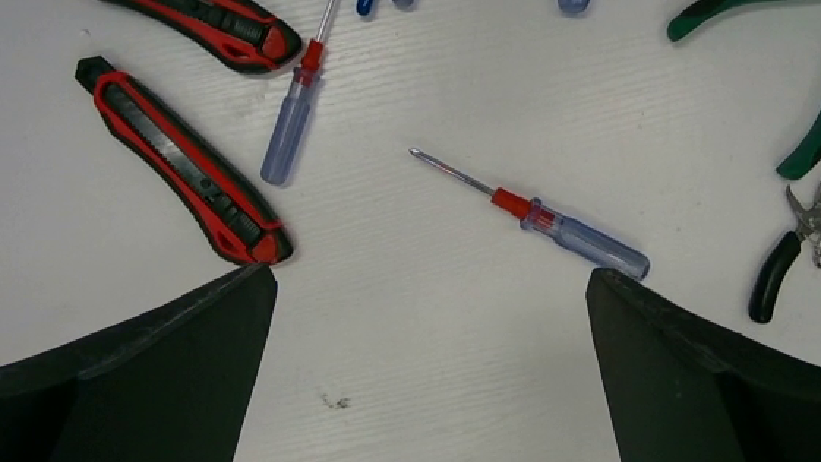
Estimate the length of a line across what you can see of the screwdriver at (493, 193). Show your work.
True size ~ 15.7 cm
Opposite edges: (409, 150), (647, 273)
Size in the image = sqrt((647 - 409)**2 + (273 - 150)**2) = 268 px
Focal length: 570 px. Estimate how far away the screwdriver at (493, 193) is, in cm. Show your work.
Distance from the camera = focal length * true size / size in the image = 570 * 15.7 / 268 = 33.4 cm
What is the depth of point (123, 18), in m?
0.332
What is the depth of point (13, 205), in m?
0.336
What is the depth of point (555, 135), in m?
0.344
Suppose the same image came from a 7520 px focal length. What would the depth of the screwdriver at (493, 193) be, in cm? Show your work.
Distance from the camera = focal length * true size / size in the image = 7520 * 15.7 / 268 = 440.5 cm
